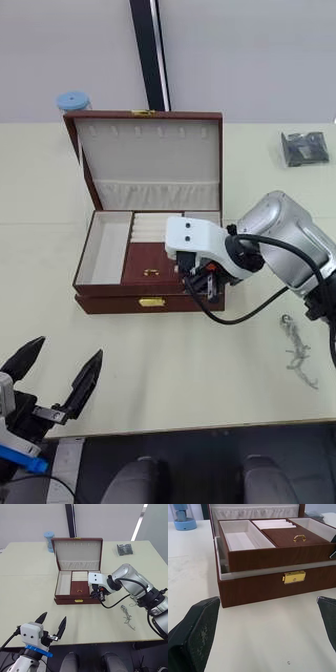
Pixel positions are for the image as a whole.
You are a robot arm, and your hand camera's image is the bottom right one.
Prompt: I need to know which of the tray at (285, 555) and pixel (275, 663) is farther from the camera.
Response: the tray at (285, 555)

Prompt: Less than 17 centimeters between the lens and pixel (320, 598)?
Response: yes

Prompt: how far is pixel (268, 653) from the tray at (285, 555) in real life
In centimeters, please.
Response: about 12.6 centimeters

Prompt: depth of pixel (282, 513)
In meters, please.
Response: about 0.352 meters

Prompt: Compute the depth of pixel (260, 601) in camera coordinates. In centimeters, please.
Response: about 23.3 centimeters

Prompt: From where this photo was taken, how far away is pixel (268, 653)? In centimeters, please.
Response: about 16.8 centimeters

